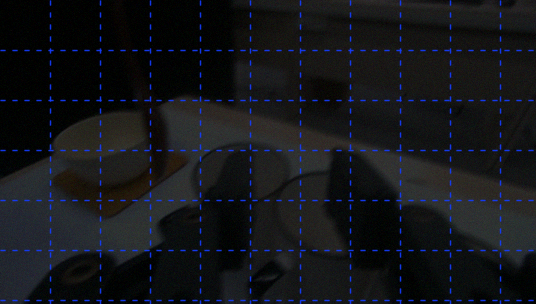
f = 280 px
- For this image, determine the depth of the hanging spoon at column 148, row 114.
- Approximately 18.5 cm
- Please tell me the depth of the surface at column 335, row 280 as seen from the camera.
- Approximately 18.3 cm
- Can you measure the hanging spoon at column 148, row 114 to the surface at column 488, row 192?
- Approximately 45.1 cm
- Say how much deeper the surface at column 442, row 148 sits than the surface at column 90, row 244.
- Approximately 135.4 cm
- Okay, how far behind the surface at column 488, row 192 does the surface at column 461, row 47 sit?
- Approximately 87.4 cm
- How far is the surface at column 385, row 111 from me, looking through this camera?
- Approximately 206.7 cm
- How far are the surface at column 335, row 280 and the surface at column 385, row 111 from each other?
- Approximately 209.7 cm
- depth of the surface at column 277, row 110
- Approximately 208.4 cm
